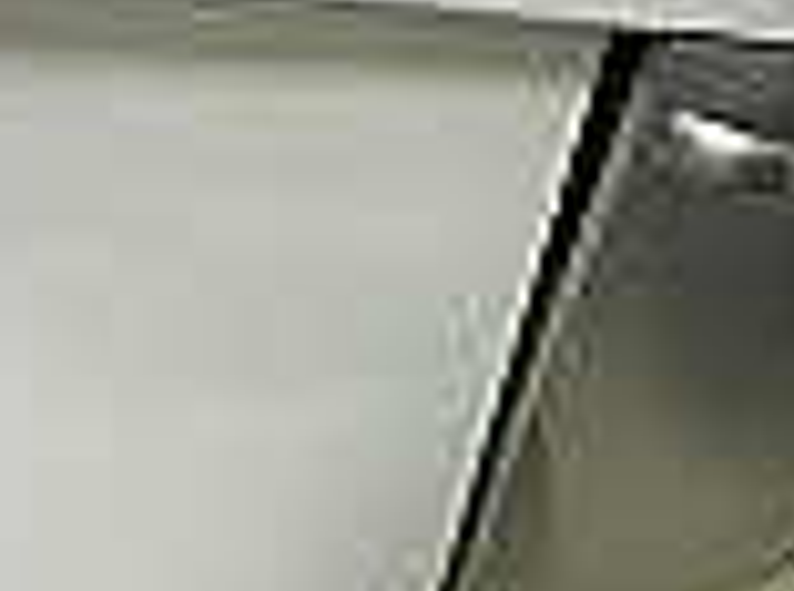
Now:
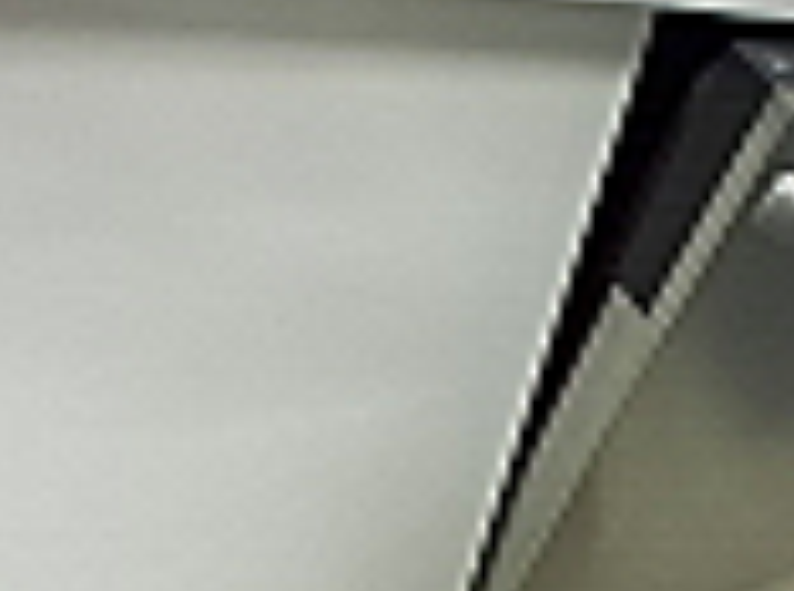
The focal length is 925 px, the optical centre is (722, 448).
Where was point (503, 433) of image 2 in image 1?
[473, 427]
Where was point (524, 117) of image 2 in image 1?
[486, 130]
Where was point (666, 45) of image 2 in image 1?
[627, 61]
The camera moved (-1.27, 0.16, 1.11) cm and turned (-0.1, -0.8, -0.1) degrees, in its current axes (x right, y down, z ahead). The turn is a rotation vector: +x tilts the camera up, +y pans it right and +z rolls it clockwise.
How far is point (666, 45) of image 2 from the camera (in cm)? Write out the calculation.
In image 1: (627, 61)
Lens distortion: small
With the camera's turn undone = (627, 61) rotated by (0.1, 0.8, 0.1) degrees = (641, 59)
Disparity in x = 641 − 666 = -25 px
Pixels from centre = 641 − 722 = -81 px
Depth = (focal length × move right − pixels from centre × move ahead) / disparity = (925 × (-1.27) − (-81) × 1.11) / (-25) = (-1174.75 − (-89.91)) / (-25) = -1084.84 / (-25) = 43.4 cm
